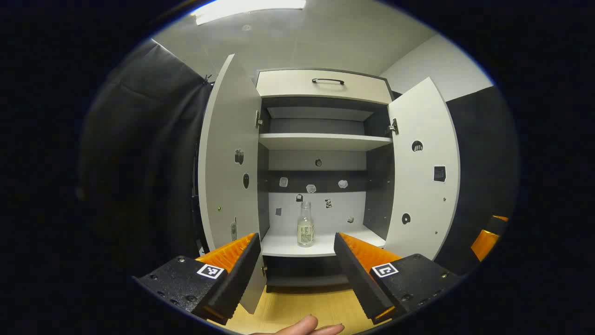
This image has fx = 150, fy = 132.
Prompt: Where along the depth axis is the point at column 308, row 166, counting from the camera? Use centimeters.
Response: Its depth is about 69.4cm.

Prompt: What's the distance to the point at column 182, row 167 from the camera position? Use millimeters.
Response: Around 629mm.

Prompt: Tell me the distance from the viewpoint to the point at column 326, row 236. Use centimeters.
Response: 58.1cm from the camera.

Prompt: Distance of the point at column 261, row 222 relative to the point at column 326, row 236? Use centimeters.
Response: Just about 28.8cm.

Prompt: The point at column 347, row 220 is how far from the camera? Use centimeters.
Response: Depth: 68.4cm.

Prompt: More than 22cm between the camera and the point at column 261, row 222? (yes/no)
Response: Yes.

